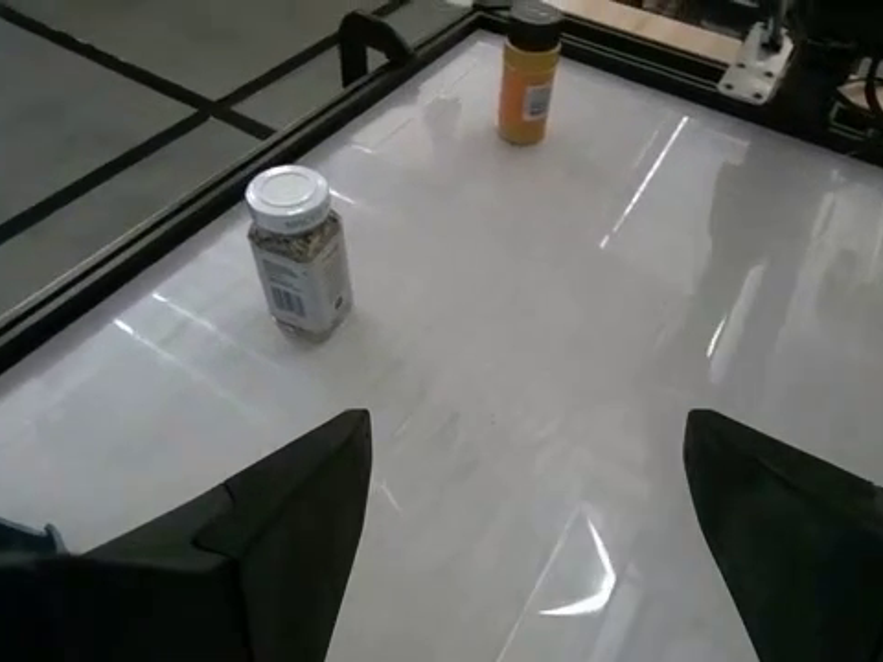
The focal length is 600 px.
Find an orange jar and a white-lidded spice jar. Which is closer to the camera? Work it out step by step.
Orange jar: at (523, 45), depth ≈ 49.0 cm
White-lidded spice jar: at (295, 236), depth ≈ 33.0 cm
Depths: 33.0 < 49.0
Closer to the camera: white-lidded spice jar
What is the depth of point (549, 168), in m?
0.539
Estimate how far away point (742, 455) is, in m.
0.087
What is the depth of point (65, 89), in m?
2.147
